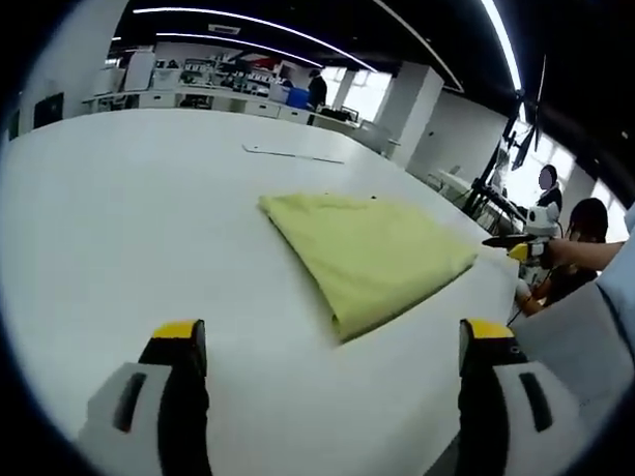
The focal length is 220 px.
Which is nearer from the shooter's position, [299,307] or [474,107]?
[299,307]

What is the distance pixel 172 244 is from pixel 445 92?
228.18 inches

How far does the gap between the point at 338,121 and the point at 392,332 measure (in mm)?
2883

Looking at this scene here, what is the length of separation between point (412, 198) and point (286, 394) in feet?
1.888

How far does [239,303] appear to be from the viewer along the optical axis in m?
0.159

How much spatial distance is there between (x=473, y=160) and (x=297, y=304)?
16.401 feet

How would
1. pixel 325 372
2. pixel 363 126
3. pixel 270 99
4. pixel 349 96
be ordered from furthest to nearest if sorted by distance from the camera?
pixel 349 96 > pixel 363 126 > pixel 270 99 > pixel 325 372

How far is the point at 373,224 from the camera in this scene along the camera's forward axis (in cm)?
34.1

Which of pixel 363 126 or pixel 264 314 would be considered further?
pixel 363 126

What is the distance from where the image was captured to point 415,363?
155 mm

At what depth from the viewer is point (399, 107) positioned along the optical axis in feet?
11.692

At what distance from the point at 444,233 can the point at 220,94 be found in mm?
2505

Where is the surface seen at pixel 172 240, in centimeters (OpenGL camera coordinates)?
(-14.3, -0.4, -18.1)

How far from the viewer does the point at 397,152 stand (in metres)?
3.906

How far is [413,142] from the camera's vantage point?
12.890 ft

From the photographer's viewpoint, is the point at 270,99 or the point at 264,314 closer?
the point at 264,314

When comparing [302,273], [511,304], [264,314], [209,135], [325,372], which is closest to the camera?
[325,372]

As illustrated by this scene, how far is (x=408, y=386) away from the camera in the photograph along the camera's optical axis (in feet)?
0.444

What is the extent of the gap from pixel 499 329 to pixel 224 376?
160 mm

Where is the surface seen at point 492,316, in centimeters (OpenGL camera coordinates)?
(26.5, -12.4, -23.8)

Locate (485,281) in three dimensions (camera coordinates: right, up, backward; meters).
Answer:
(0.314, -0.087, -0.316)

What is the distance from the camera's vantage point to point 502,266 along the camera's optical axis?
1.377 feet

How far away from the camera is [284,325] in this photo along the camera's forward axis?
157mm
